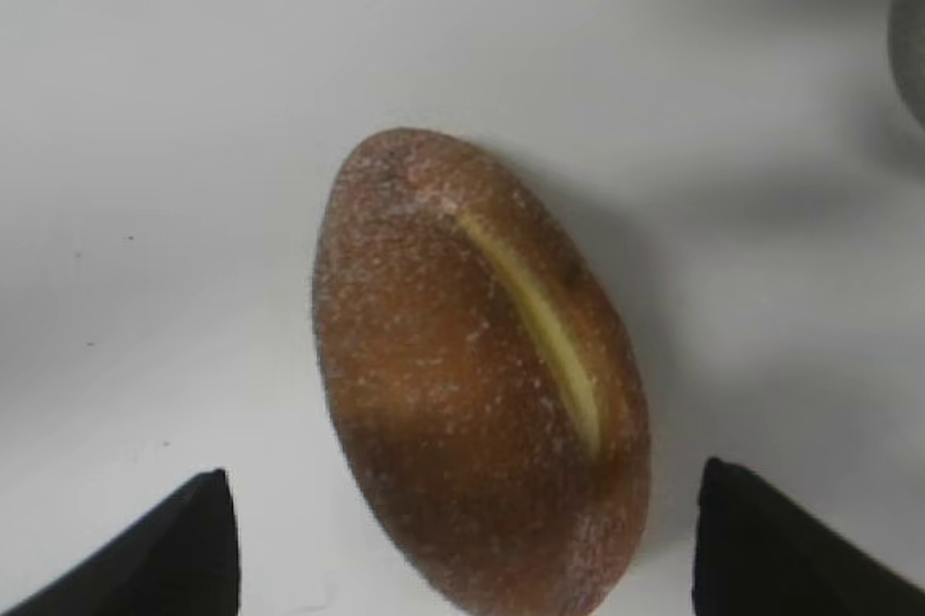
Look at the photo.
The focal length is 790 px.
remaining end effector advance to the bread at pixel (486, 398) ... 26 millimetres
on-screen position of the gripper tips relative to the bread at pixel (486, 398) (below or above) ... below
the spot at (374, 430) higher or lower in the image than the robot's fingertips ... higher
